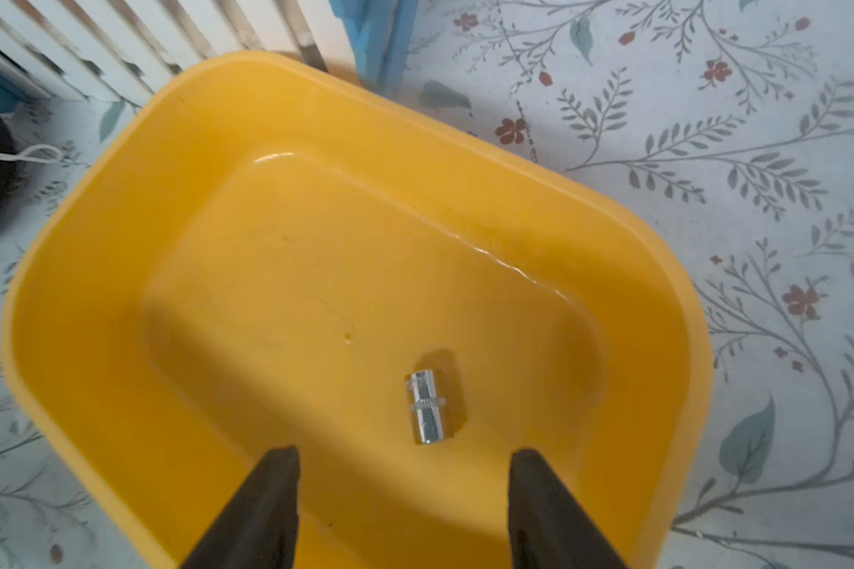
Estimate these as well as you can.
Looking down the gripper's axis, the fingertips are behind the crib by 8.0 in.
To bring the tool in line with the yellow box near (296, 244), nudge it left.
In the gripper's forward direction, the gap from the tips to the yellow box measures 5.7 in.
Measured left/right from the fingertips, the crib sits 7.2 in left.
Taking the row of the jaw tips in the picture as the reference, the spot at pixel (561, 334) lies above it.
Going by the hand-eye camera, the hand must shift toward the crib up.
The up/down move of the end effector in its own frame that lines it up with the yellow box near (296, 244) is 1.1 in down.
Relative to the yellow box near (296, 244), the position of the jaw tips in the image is lower.
